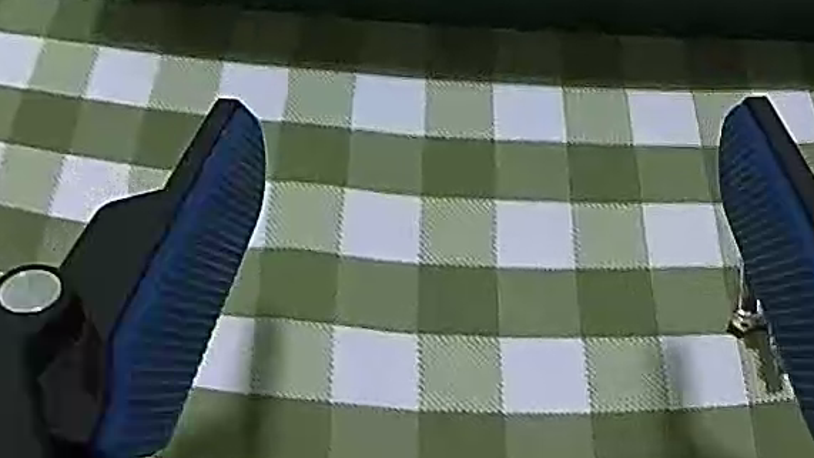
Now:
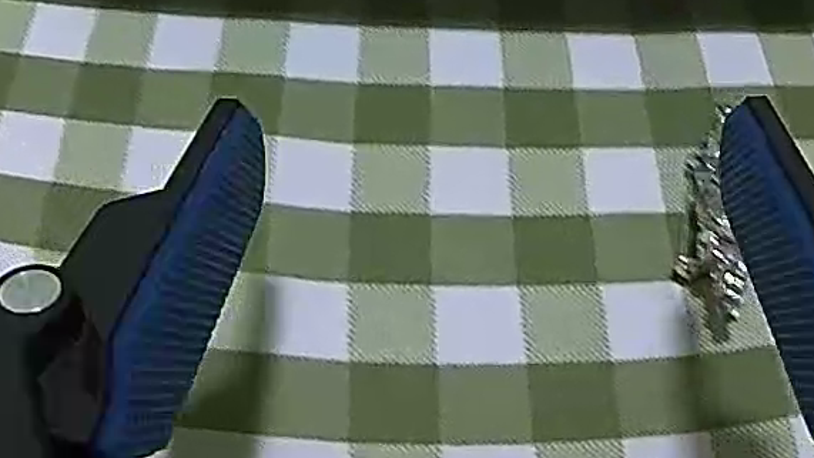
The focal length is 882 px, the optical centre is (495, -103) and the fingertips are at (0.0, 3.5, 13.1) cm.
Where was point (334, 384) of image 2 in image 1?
[402, 433]
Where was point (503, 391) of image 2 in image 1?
[565, 439]
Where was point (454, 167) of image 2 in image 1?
[519, 221]
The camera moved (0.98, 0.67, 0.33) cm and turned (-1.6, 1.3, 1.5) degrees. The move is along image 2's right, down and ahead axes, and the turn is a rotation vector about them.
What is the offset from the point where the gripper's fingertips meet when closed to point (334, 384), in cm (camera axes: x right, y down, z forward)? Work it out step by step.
Same point in image 1: (402, 433)
Lens distortion: too large to triangulate
Depth by eye ≈ 12.4 cm
Right of the camera ≈ -2.6 cm
Down from the camera ≈ 7.8 cm
From the fingertips = (right, down, depth) − fingertips = (-2.6, 7.8, 12.4) − (0.0, 3.5, 13.1) = (-2.6, 4.3, -0.7) cm
Would closing now pinch that exact spot? no
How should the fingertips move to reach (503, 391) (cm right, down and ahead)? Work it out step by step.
Same point in image 1: (565, 439)
Lens distortion: too large to triangulate
Depth by eye ≈ 12.6 cm
Right of the camera ≈ 0.1 cm
Down from the camera ≈ 8.0 cm
From the fingertips = (right, down, depth) − fingertips = (0.1, 8.0, 12.6) − (0.0, 3.5, 13.1) = (0.1, 4.5, -0.5) cm
Would closing now pinch that exact spot? no
